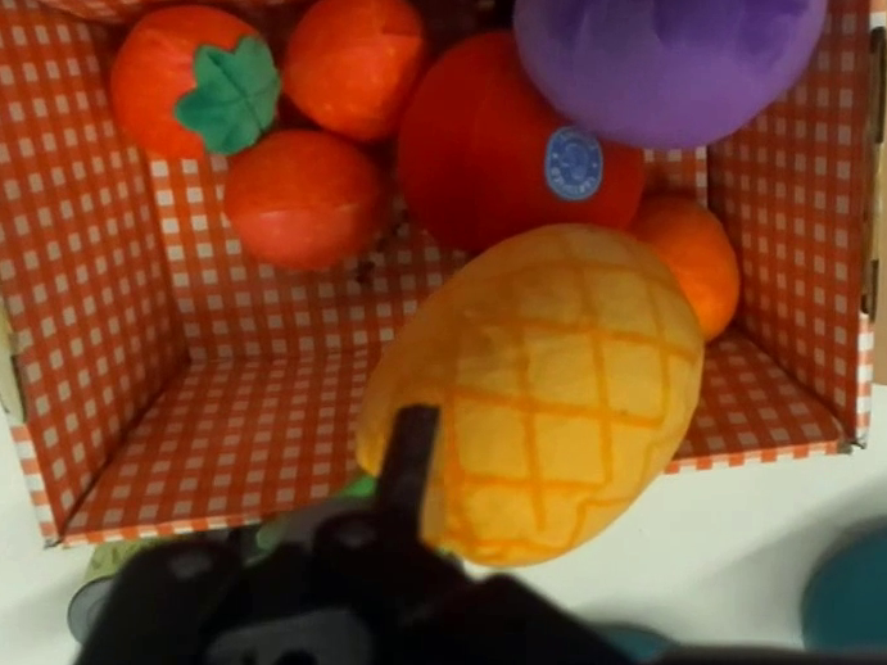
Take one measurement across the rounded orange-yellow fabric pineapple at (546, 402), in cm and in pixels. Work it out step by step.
Physical size ≈ 7.5 cm
Opposite edges: (441, 286), (635, 500)
Size in pixels = sqrt((635 - 441)^2 + (500 - 286)^2) = 289 px
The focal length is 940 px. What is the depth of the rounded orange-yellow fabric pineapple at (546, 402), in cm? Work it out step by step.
Depth = focal length * physical size / size in pixels = 940 * 7.5 / 289 = 24.4 cm
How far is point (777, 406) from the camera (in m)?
0.320
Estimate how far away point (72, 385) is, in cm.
29.9
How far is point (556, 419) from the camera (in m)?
0.227
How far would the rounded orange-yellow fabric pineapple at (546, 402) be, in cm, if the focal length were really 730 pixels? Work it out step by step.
Depth = focal length * physical size / size in pixels = 730 * 7.5 / 289 = 18.9 cm
